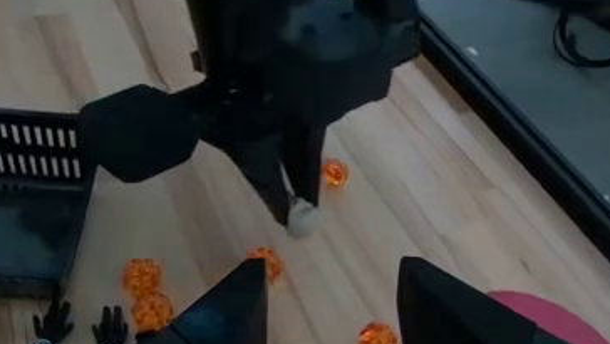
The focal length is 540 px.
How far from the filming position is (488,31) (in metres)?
2.132

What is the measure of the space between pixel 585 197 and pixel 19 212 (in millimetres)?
397

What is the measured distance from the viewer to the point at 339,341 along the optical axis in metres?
0.318

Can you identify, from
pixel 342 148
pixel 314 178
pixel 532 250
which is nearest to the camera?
pixel 314 178

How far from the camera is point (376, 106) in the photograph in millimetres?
463

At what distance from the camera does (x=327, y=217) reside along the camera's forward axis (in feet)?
1.236

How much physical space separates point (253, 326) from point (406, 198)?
33.0 centimetres

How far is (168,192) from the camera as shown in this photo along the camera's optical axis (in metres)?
0.367

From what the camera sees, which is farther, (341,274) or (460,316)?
(341,274)

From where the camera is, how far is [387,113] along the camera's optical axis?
460 mm

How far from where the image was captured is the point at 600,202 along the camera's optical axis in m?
0.409

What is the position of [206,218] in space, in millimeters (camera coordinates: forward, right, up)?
(359, -65, -31)

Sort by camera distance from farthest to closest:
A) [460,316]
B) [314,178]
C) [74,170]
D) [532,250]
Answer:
[532,250]
[74,170]
[314,178]
[460,316]

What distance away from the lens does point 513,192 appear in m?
0.425

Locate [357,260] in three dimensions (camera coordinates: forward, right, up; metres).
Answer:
(0.358, 0.034, -0.058)

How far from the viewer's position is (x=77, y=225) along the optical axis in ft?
0.923

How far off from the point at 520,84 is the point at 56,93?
1807mm

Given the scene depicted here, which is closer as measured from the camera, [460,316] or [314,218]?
[460,316]

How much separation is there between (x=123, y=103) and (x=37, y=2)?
303 millimetres

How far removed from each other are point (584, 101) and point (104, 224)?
1.948 m

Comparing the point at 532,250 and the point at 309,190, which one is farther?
the point at 532,250

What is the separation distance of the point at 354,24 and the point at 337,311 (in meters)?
0.177

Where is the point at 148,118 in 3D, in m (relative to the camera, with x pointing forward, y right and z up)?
(0.244, -0.071, 0.024)
